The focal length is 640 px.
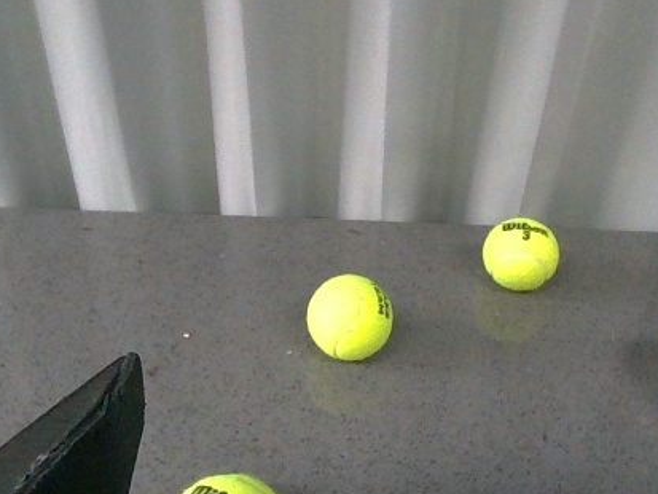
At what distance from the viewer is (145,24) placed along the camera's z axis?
613mm

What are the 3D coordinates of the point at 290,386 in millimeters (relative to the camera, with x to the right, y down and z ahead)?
(-29, 105, 481)

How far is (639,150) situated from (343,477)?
48.1 centimetres

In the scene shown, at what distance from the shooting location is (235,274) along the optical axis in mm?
604

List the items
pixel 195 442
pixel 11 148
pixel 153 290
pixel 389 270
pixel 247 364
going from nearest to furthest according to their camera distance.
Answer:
1. pixel 195 442
2. pixel 247 364
3. pixel 153 290
4. pixel 389 270
5. pixel 11 148

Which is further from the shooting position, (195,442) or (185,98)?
(185,98)

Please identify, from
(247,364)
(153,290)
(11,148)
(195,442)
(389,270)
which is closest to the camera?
(195,442)

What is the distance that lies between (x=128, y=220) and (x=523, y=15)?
0.45 metres

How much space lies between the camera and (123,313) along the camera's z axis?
54.6cm

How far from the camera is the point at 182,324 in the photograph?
536 mm

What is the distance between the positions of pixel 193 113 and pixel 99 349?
0.27 meters

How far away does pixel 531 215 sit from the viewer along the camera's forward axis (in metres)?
0.71

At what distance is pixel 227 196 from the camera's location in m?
0.70

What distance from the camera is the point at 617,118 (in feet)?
2.16

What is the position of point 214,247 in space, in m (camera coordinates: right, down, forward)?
(-0.116, 0.001, 0.645)

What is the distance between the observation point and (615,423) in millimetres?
462

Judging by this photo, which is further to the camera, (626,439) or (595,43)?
(595,43)

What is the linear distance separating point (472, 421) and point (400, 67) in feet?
1.10

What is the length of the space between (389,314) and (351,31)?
0.28 metres

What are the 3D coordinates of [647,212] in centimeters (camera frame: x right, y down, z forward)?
(35.5, -3.8, 69.9)

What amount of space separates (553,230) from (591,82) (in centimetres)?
16.9

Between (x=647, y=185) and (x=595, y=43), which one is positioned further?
(x=647, y=185)

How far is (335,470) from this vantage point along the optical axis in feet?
1.36
